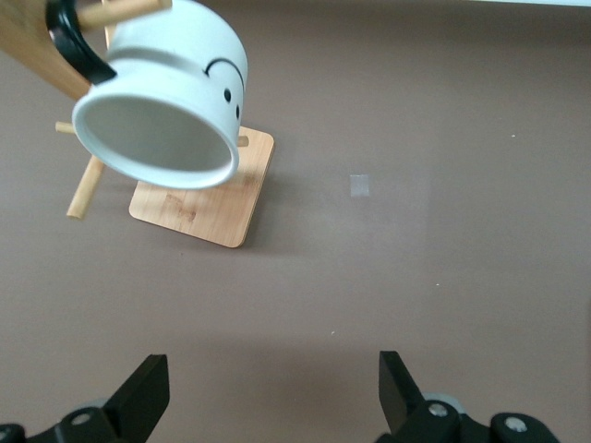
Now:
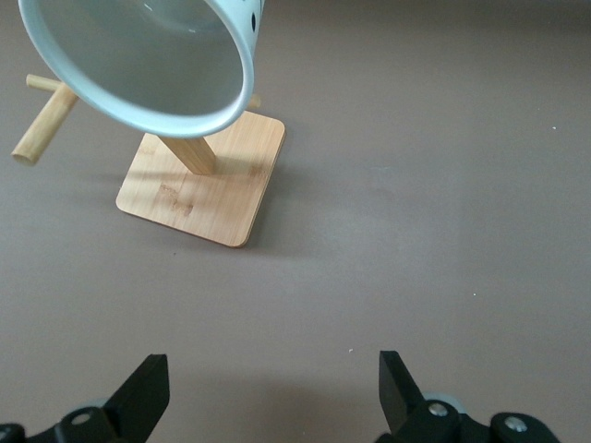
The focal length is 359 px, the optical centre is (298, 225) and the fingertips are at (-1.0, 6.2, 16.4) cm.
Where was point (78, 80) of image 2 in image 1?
[107, 155]
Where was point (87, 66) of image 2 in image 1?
[115, 144]
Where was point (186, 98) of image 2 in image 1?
[189, 155]
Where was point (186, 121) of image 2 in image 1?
[189, 176]
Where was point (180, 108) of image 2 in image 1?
[184, 164]
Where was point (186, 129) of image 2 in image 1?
[191, 183]
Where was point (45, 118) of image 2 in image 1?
[86, 184]
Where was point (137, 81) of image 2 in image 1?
[149, 147]
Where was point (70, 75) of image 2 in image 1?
[102, 152]
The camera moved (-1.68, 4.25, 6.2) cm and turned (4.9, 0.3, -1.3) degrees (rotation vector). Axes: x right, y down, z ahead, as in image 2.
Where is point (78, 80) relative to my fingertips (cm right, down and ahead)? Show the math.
In image 1: (107, 155)
Lens distortion: small
With the camera's turn undone = (107, 155) rotated by (-4.9, -0.3, 1.3) degrees = (108, 182)
Shift in y = 182 - 80 = 102 px
Pixels from centre = 182 - 225 = -43 px
Depth = (focal length * move down - pixels from centre * move ahead) / shift = (359 * 4.25 - (-43) * 6.2) / 102 = (1525.75 - (-266.6)) / 102 = 1792.35 / 102 = 17.6 cm
Right of the camera = (x - centre x) * depth / focal length = (78 - 298) * 17.6 / 359 = -10.8 cm
Down from the camera = (y - centre y) * depth / focal length = (80 - 225) * 17.6 / 359 = -7.1 cm
From the fingertips = (right, down, depth) - fingertips = (-10.8, -7.1, 17.6) - (-1.0, 6.2, 16.4) = (-9.8, -13.3, 1.2) cm
Between the fingers? no
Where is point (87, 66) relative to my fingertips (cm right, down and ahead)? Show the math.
In image 1: (115, 144)
Lens distortion: small
With the camera's turn undone = (115, 144) rotated by (-4.9, -0.3, 1.3) degrees = (117, 171)
Shift in y = 171 - 66 = 105 px
Pixels from centre = 171 - 225 = -54 px
Depth = (focal length * move down - pixels from centre * move ahead) / shift = (359 * 4.25 - (-54) * 6.2) / 105 = (1525.75 - (-334.8)) / 105 = 1860.55 / 105 = 17.7 cm
Right of the camera = (x - centre x) * depth / focal length = (87 - 298) * 17.7 / 359 = -10.4 cm
Down from the camera = (y - centre y) * depth / focal length = (66 - 225) * 17.7 / 359 = -7.8 cm
From the fingertips = (right, down, depth) - fingertips = (-10.4, -7.8, 17.7) - (-1.0, 6.2, 16.4) = (-9.4, -14.0, 1.3) cm
Between the fingers? no
